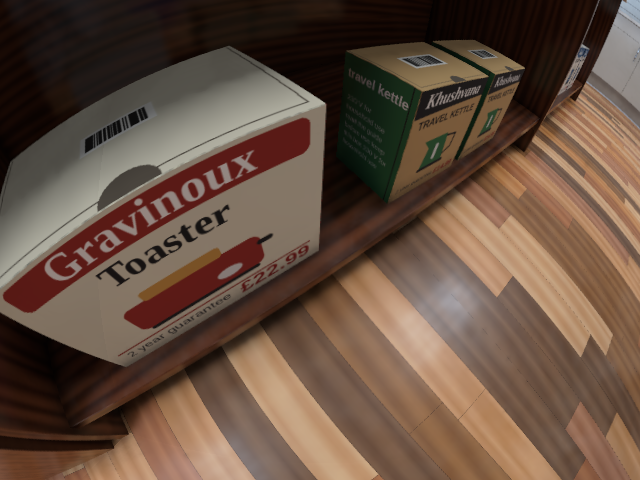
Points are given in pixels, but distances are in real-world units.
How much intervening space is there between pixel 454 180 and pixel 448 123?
12.9 centimetres

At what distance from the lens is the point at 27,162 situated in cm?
15.8

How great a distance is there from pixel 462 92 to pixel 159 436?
2.132 feet

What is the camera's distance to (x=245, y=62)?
22.5 cm

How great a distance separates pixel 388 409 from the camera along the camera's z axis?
36.6 cm

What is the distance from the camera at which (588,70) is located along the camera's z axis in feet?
3.121

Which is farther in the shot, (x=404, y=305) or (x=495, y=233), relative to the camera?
(x=495, y=233)

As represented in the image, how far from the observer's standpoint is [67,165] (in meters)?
0.151

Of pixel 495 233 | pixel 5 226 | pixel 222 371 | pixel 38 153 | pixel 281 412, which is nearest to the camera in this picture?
pixel 5 226

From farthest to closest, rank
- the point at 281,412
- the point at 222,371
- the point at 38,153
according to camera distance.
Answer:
the point at 222,371
the point at 281,412
the point at 38,153

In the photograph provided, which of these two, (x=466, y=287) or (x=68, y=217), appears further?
(x=466, y=287)

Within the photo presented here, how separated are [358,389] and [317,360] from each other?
77 mm

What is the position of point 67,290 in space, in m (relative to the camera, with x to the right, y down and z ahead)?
(-0.176, 0.035, 0.141)

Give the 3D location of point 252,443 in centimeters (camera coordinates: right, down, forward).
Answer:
(-9.8, 29.6, 33.2)

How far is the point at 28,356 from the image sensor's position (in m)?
0.199

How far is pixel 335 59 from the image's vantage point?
0.663 m

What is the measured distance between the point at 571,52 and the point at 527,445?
912 mm

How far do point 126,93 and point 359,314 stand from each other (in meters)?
0.438

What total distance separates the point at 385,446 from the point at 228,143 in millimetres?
430

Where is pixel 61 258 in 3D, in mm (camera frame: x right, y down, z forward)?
(-160, 11, 124)

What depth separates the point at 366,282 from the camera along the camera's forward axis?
0.480 m

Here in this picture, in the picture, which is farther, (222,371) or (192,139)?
(222,371)

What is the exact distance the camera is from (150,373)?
0.257 m
